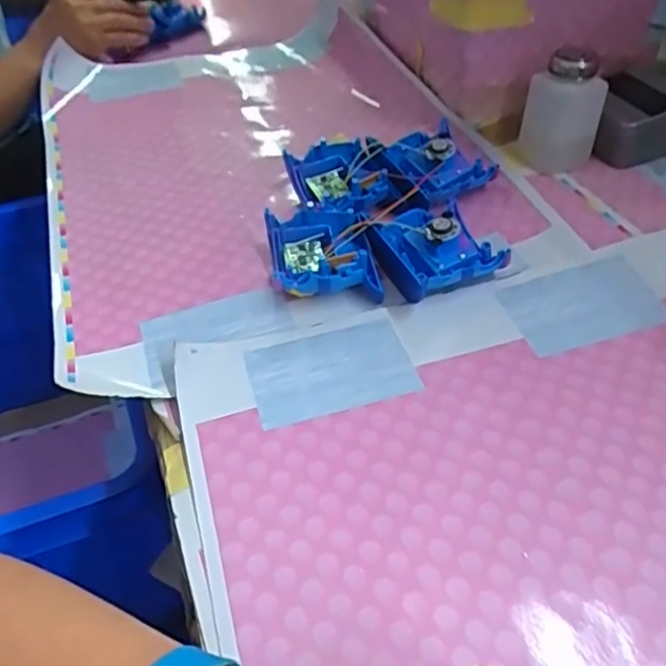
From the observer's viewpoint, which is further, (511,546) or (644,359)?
(644,359)

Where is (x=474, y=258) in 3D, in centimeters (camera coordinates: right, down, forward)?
(10.5, -5.5, 46.2)

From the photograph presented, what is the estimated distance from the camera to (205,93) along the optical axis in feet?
2.43

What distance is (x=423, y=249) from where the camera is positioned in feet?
1.58

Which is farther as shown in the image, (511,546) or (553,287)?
(553,287)

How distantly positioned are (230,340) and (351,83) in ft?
1.45

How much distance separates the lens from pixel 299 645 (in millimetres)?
304

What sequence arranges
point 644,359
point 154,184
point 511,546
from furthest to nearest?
1. point 154,184
2. point 644,359
3. point 511,546

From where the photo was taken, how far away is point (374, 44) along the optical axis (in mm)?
729

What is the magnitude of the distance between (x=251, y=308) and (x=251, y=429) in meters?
0.11

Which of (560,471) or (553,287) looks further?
(553,287)

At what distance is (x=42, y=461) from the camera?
0.96m

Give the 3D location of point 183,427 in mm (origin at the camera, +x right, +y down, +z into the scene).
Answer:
(-95, 60, 396)

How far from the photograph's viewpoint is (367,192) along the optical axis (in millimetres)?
521

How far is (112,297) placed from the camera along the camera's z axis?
49.1 centimetres

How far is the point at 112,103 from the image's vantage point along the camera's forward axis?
716mm

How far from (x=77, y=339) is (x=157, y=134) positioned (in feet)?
1.02

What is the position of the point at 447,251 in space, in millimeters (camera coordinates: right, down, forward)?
(86, -61, 468)

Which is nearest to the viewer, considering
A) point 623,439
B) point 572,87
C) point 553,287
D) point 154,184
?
point 623,439

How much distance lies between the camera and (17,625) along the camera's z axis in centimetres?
23.4

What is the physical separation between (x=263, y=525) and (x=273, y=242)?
0.23m

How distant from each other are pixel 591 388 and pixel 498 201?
0.702 feet

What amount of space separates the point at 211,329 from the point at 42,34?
55.0cm
